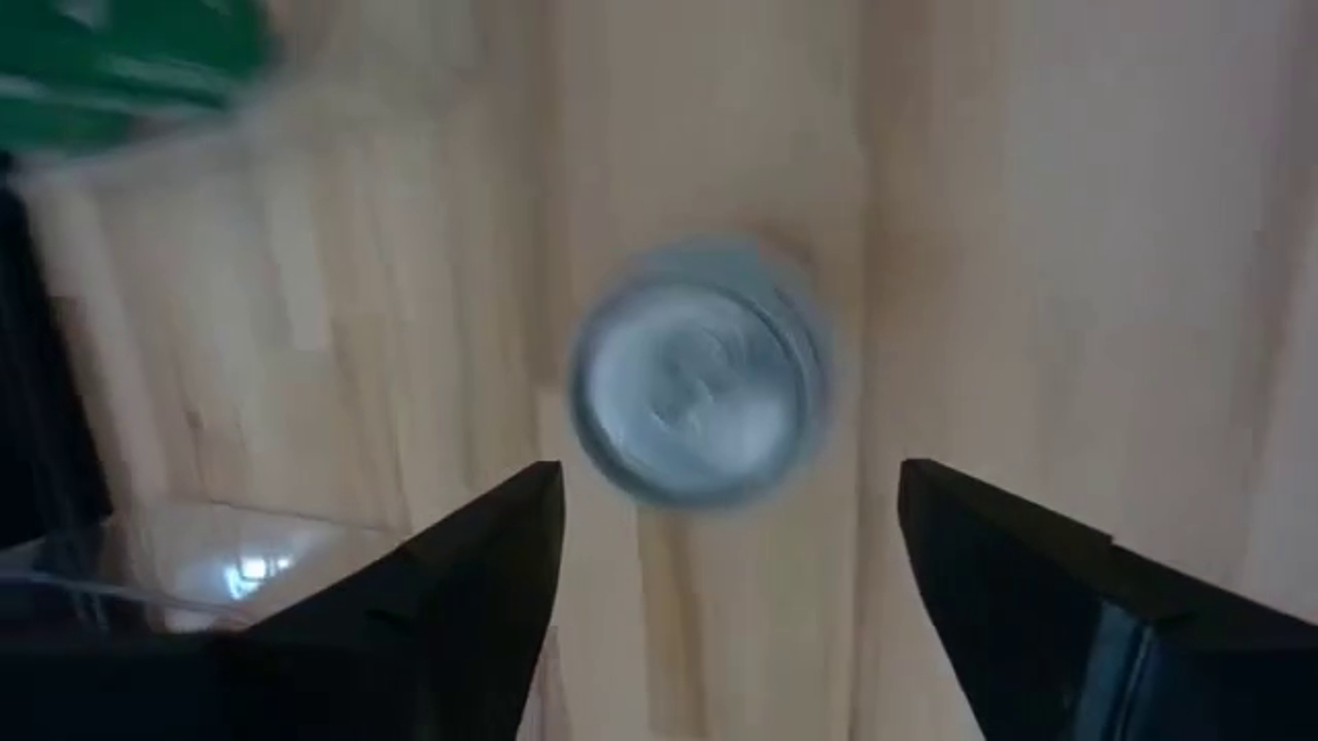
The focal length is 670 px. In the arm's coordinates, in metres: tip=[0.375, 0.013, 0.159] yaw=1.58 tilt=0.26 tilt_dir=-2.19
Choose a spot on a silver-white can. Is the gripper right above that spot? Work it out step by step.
Silver-white can: at (703, 367)
Spot straight below the gripper: (746, 434)
Offset right in the image ≈ -0.009 m
Offset up in the image ≈ 0.015 m
Image right, in the arm's axes = (cos(yaw), sin(yaw)) = (cos(1.58), sin(1.58)) = (-0.009, 1.000)
Image up, in the arm's axes = (-sin(yaw), cos(yaw)) = (-1.000, -0.009)
Move = offset right * image right + offset up * image up = -0.009 * (-0.009, 1.000) + 0.015 * (-1.000, -0.009) = (-0.015, -0.009) m
Goal = tip + move = (0.375, 0.013) + (-0.015, -0.009) = (0.360, 0.004) m
Distance to move = sqrt((-0.015)^2 + (-0.009)^2) = 0.017 m
Lined up (within 0.02 m)? 0.017 < 0.02, so yes
